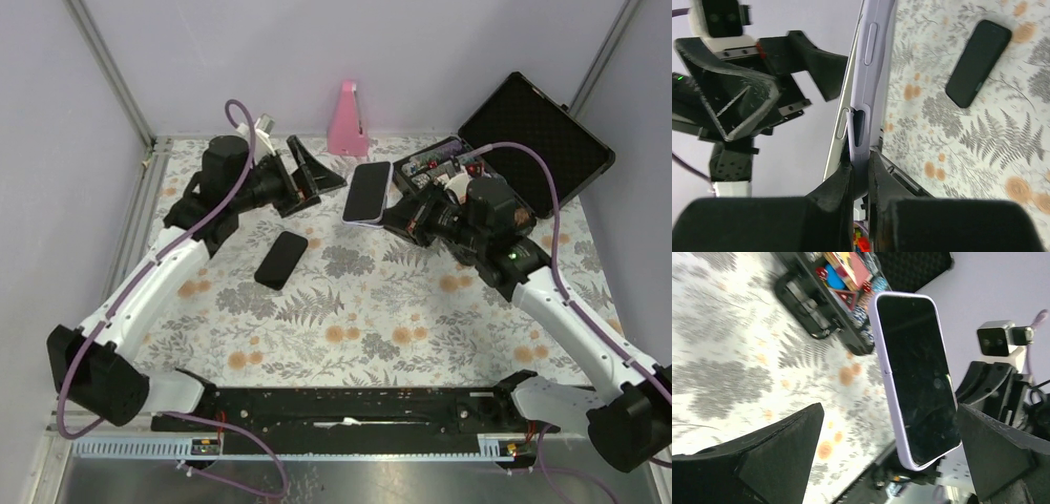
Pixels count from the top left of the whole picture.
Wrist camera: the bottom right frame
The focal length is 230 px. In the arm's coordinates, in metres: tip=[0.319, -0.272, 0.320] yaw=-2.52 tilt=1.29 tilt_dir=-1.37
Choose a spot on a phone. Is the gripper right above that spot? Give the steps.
Phone: pixel (915, 378)
Where the gripper would land: (714, 416)
Gap right in the image ≈ 0.047 m
Gap up in the image ≈ 0.030 m
Image right, in the arm's axes = (cos(yaw), sin(yaw)) = (cos(-2.52), sin(-2.52)) = (-0.813, -0.582)
Image up, in the arm's axes = (-sin(yaw), cos(yaw)) = (0.582, -0.813)
Move = gap right × image right + gap up × image up = 0.047 × (-0.813, -0.582) + 0.030 × (0.582, -0.813) = (-0.021, -0.052) m
Target = tip + move = (0.319, -0.272) + (-0.021, -0.052) = (0.298, -0.324) m
Length of the move = √((-0.021)² + (-0.052)²) = 0.056 m
Lined up (within 0.02 m)? 0.056 ≥ 0.02, so no
